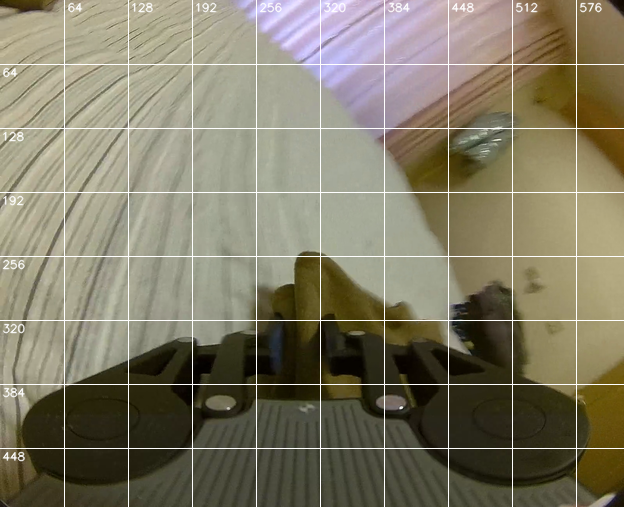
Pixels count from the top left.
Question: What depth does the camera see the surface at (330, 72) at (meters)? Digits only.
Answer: 1.6

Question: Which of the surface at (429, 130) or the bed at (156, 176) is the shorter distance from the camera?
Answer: bed at (156, 176)

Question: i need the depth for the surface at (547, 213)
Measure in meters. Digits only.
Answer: 1.5

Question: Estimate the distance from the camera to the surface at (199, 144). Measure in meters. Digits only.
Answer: 0.2

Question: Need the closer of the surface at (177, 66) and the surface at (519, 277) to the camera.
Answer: surface at (177, 66)

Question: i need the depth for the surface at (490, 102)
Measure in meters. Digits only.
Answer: 1.7

